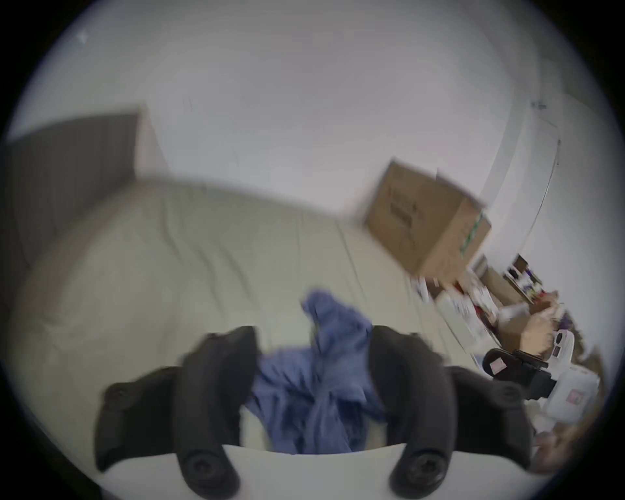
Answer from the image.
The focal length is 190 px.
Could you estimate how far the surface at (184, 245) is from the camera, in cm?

43.8 centimetres, roughly.

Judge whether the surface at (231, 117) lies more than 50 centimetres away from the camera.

yes

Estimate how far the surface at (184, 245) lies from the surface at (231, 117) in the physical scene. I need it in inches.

Straight line: 28.5 inches.

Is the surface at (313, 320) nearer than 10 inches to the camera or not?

no

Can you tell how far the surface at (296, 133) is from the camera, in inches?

The depth is 34.2 inches.

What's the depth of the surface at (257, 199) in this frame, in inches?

I'd say 35.3 inches.

